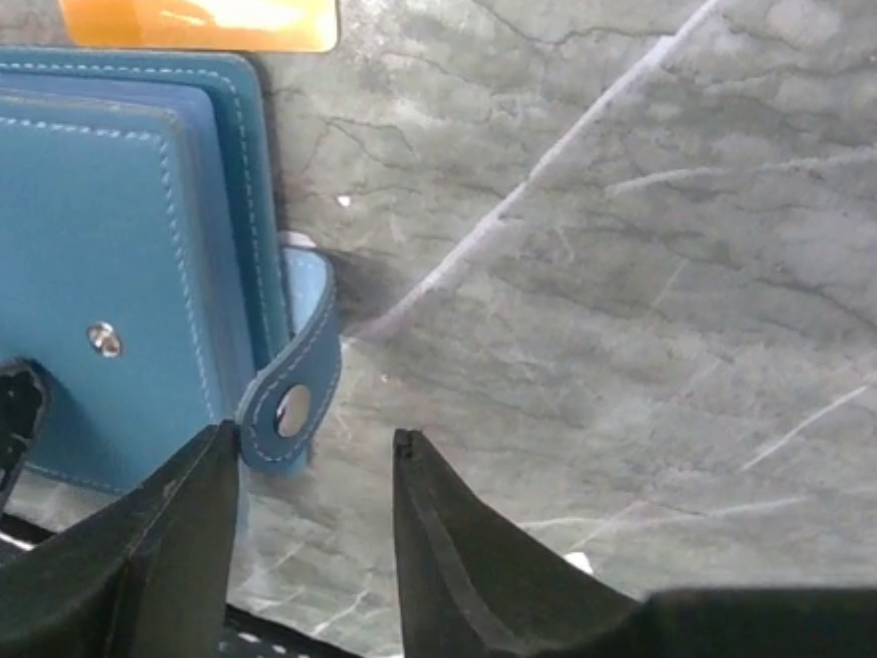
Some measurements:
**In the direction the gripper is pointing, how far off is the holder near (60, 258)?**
1.5 inches.

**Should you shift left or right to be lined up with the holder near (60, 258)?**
Left.

